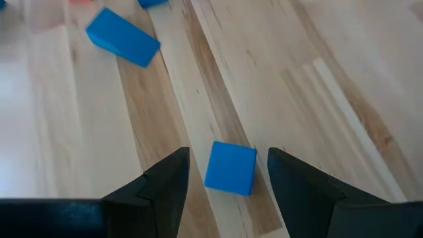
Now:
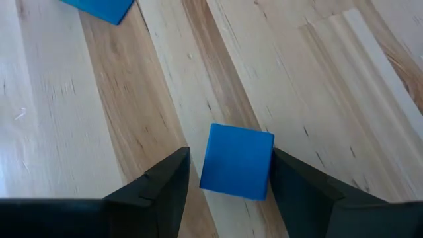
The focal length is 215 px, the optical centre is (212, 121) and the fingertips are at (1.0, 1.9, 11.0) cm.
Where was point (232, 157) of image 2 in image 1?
[227, 164]
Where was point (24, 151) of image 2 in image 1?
[71, 159]
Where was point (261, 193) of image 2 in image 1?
[247, 190]
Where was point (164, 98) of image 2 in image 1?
[179, 123]
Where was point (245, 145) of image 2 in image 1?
[237, 155]
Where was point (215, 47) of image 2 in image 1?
[217, 85]
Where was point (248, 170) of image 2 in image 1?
[238, 172]
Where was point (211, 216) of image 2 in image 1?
[211, 210]
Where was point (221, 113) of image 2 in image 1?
[221, 134]
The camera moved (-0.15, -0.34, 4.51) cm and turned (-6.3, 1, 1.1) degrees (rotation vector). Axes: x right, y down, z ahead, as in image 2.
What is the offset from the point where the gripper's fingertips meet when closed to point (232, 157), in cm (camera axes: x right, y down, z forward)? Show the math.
Match in image 1: (227, 164)
Lens distortion: small
Without the rotation = (227, 164) rotated by (6.3, -1, -1.1) degrees = (224, 140)
Disparity in y = 140 - 157 = -17 px
Pixels from centre = 140 - 121 = 19 px
Depth = (focal length × move down - pixels from centre × move ahead) / disparity = (215 × (-0.34) - 19 × 4.51) / (-17) = (-73.1 - 85.69) / (-17) = -158.79 / (-17) = 9.3 cm
Right of the camera = (x - centre x) × depth / focal length = (232 - 212) × 9.3 / 215 = 0.9 cm
Down from the camera = (y - centre y) × depth / focal length = (157 - 121) × 9.3 / 215 = 1.6 cm
From the fingertips = (right, down, depth) - fingertips = (0.9, 1.6, 9.3) - (1.0, 1.9, 11.0) = (-0.1, -0.3, -1.7) cm
Between the fingers? yes
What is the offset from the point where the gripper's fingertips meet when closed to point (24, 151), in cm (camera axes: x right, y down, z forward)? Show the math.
Match in image 1: (71, 159)
Lens distortion: small
Without the rotation = (71, 159) rotated by (6.3, -1, -1.1) degrees = (68, 138)
Disparity in x = 68 - 24 = 44 px
Pixels from centre = 68 - 212 = -144 px
Depth = (focal length × move right - pixels from centre × move ahead) / disparity = (215 × (-0.15) - (-144) × 4.51) / 44 = (-32.25 - (-649.44)) / 44 = 617.19 / 44 = 14.0 cm
Right of the camera ≈ -12.4 cm
Down from the camera ≈ 2.0 cm
From the fingertips = (right, down, depth) - fingertips = (-12.4, 2.0, 14.0) - (1.0, 1.9, 11.0) = (-13.4, 0.1, 3.0) cm
Between the fingers? no
